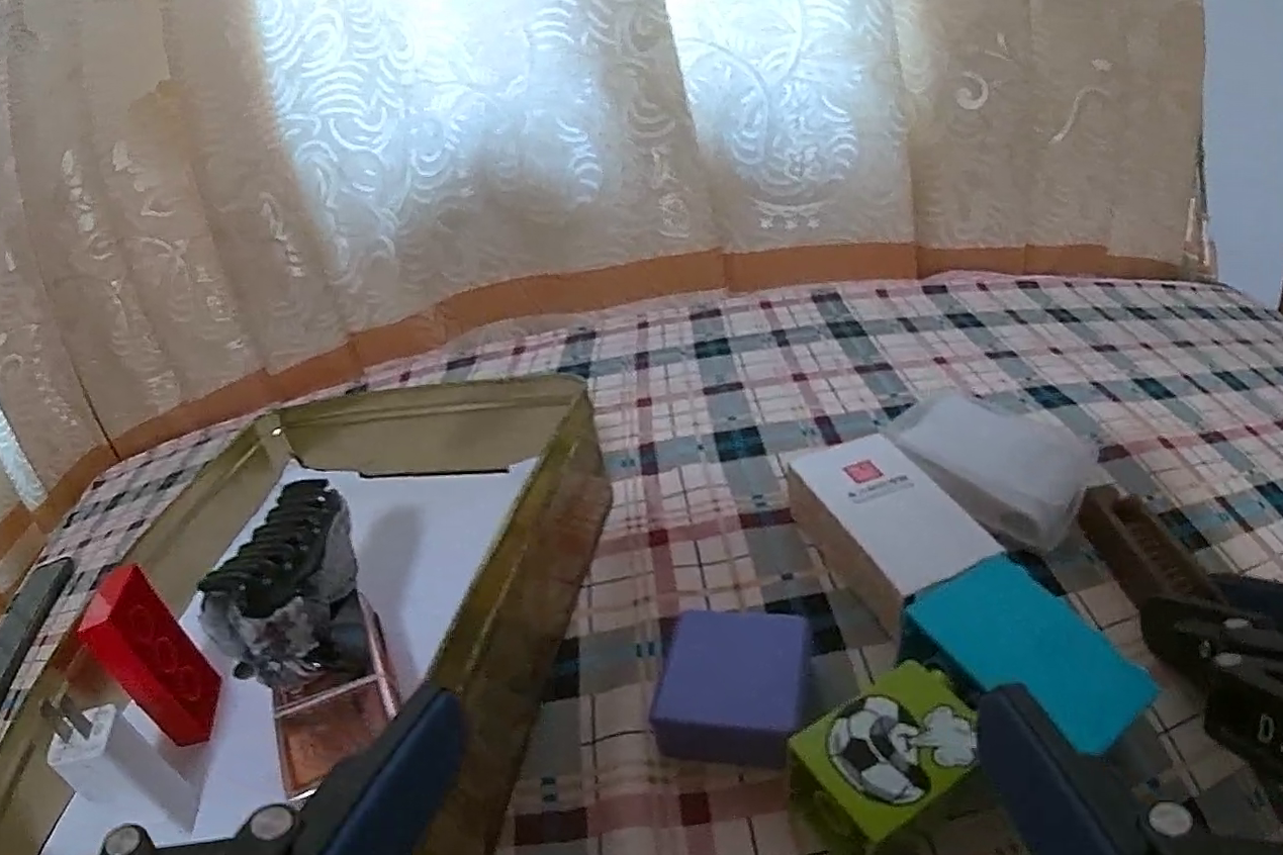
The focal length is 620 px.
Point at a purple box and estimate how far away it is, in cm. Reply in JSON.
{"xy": [733, 687], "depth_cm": 15.3}
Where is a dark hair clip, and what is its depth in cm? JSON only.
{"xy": [278, 561], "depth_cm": 14.0}
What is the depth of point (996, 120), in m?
0.354
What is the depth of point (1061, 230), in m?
0.415
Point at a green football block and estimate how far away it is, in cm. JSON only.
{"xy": [885, 758], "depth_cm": 12.0}
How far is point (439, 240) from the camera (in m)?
0.375
